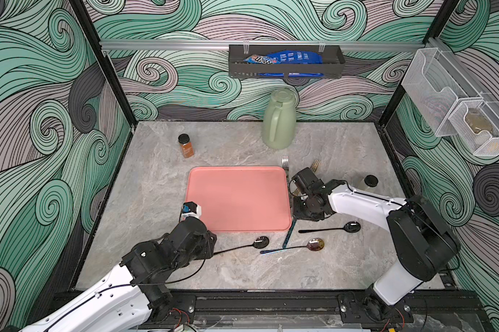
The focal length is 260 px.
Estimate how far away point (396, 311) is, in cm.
73.9
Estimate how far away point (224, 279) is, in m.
0.806
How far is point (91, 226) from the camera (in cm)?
95.1
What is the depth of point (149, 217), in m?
0.937
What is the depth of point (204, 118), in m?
1.252
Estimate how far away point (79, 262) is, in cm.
88.0
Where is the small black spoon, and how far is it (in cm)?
(351, 227), 87.3 cm
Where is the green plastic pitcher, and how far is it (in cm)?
(280, 121), 97.7 cm
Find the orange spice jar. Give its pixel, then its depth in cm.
(187, 150), 106.3 cm
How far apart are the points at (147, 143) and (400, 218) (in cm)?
99.7
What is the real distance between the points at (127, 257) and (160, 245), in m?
0.072
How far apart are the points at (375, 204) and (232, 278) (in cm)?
49.8
